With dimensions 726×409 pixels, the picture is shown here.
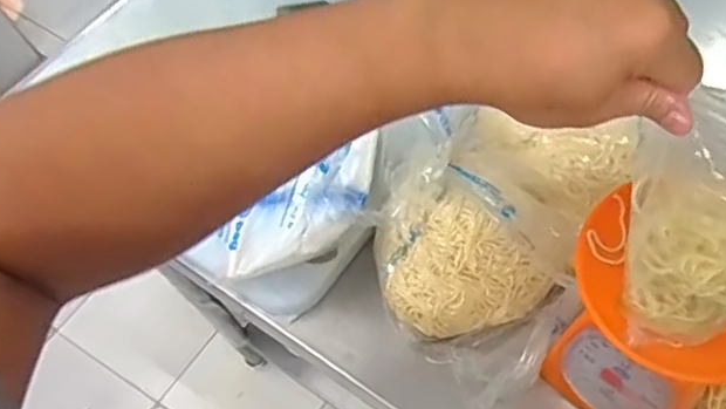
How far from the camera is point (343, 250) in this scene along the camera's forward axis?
0.63 meters

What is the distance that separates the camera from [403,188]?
60.3 centimetres

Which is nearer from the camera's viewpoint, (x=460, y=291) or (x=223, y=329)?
(x=460, y=291)

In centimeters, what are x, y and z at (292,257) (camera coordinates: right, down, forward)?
(-5.2, 4.4, 56.3)

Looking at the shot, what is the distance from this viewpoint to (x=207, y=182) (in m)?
0.30

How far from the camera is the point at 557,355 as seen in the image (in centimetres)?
53.7

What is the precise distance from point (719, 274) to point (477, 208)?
0.24 m

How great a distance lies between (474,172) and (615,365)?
20.3 centimetres

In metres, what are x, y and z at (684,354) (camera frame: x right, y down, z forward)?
(0.210, 0.098, 0.414)

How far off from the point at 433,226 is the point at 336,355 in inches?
6.24

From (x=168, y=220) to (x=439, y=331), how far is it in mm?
313

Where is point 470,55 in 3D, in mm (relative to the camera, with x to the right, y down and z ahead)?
(45, -59, 281)

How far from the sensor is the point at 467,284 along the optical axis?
566 mm

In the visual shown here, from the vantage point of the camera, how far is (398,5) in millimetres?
288

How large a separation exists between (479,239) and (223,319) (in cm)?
81.3

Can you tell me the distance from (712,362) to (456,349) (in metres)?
0.24

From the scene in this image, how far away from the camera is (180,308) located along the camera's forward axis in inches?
60.27

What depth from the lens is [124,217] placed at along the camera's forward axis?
1.004ft

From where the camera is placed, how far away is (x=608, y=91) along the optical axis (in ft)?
0.96
